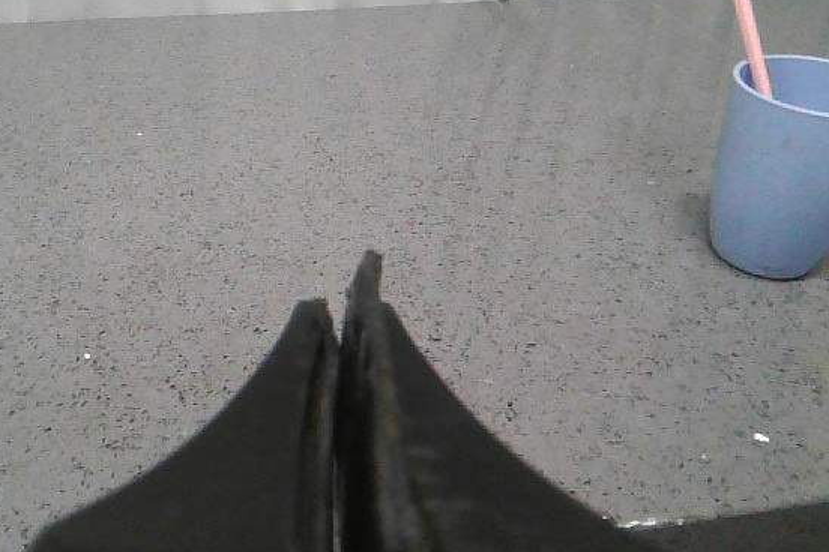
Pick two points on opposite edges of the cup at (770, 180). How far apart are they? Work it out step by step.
Actual size ≈ 12.1 cm
Endpoints: (770, 56), (770, 278)
Size in pixels = 278 - 56 = 222 px
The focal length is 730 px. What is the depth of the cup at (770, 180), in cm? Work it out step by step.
Distance = focal length × actual size / size in pixels = 730 × 12.1 / 222 = 39.8 cm
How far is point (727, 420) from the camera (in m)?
0.33
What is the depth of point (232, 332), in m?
0.38
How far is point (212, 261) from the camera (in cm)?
42.7
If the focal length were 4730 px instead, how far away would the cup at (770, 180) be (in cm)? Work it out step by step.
Distance = focal length × actual size / size in pixels = 4730 × 12.1 / 222 = 257.8 cm
